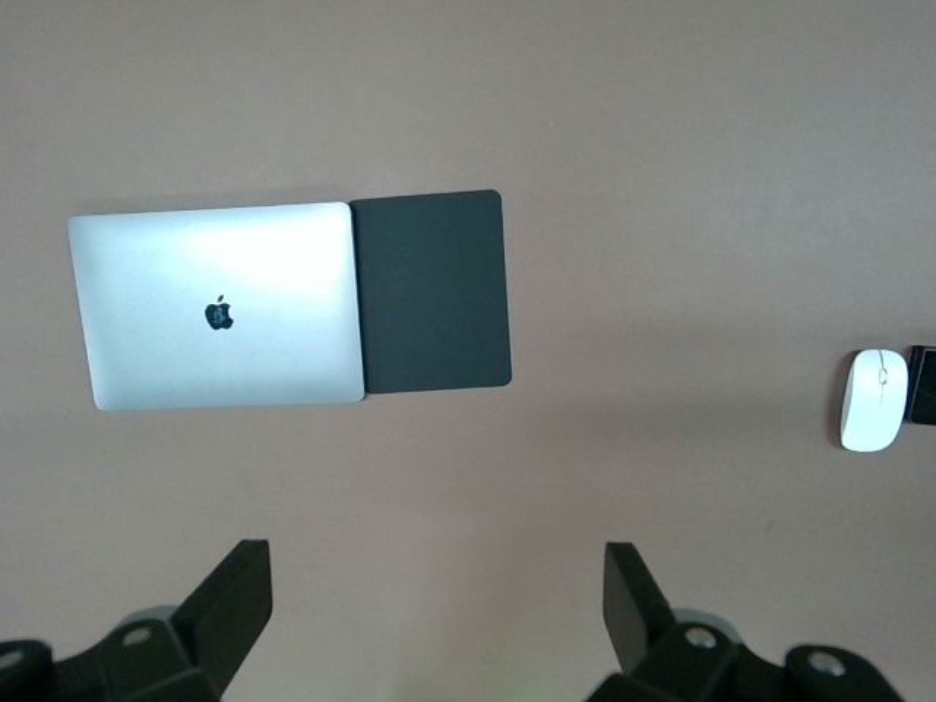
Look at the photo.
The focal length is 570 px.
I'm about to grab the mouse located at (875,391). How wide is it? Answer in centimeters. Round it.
The true width of the mouse located at (875,391) is 6 cm.
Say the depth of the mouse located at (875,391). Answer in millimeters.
From the lens, the mouse located at (875,391) is about 590 mm away.
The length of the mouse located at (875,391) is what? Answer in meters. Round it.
The maximum extent of the mouse located at (875,391) is roughly 0.11 m.
